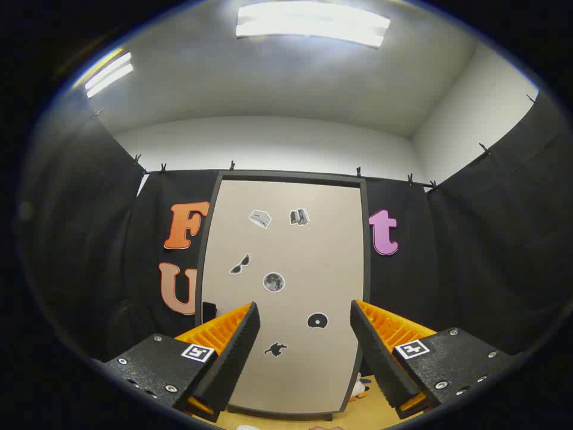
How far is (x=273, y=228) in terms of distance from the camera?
1.465ft

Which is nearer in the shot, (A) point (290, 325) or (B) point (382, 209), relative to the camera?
(A) point (290, 325)

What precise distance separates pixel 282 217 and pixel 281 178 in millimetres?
120

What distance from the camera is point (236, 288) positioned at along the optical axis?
1.289 feet

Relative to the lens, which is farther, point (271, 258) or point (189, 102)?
point (189, 102)

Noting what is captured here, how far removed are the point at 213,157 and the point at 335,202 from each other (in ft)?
4.811

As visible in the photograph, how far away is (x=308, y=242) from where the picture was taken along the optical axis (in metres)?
0.430

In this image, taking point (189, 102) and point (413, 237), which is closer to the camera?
point (413, 237)

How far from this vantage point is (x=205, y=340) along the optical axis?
3.21 inches

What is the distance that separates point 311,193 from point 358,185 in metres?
0.129

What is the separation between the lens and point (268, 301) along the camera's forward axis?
1.241 feet

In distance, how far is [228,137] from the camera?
5.519 ft

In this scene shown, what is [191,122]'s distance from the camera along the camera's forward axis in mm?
1793

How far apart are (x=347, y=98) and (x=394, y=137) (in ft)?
2.402

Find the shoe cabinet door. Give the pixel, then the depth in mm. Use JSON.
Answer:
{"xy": [285, 286], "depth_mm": 390}

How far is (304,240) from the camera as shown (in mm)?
432

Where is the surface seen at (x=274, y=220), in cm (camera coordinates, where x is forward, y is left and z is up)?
(45.4, 2.7, -1.5)

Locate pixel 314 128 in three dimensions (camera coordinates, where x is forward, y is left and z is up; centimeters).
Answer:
(174.8, -25.9, 98.1)
